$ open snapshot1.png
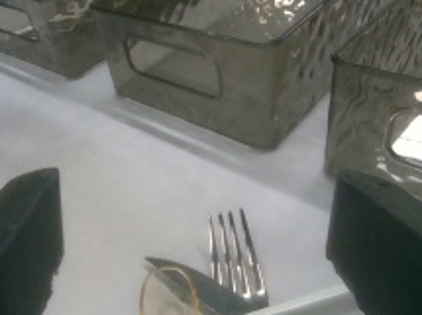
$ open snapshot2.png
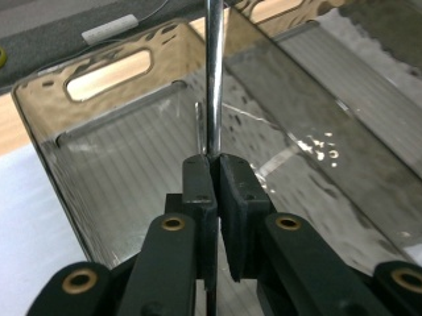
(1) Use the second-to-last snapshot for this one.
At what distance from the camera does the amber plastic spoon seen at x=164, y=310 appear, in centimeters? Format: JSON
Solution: {"estimate_cm": 20.2}
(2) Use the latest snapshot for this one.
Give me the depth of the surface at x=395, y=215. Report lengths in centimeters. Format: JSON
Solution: {"estimate_cm": 22.4}
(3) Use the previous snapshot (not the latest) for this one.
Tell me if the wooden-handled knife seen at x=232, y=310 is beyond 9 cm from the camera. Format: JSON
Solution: {"estimate": true}
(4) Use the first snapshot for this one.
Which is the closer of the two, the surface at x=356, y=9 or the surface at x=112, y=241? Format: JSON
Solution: {"estimate": "surface at x=112, y=241"}
